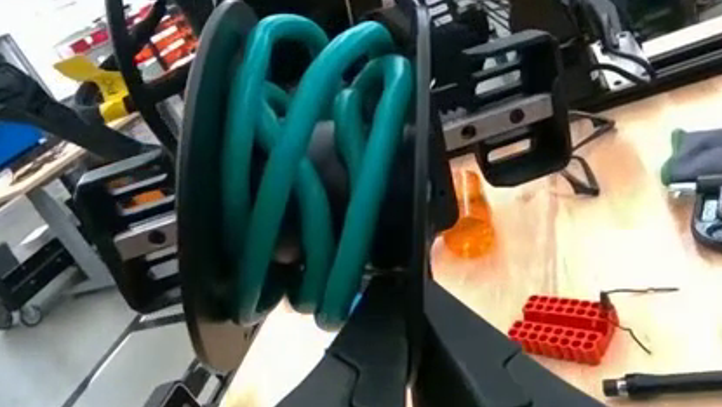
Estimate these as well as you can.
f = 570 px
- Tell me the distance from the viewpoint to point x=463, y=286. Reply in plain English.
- About 50.9cm from the camera.
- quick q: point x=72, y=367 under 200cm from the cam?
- No
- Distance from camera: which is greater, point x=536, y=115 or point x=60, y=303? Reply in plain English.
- The farther one is point x=60, y=303.
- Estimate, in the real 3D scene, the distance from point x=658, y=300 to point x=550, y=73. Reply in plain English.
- Around 24.6cm.
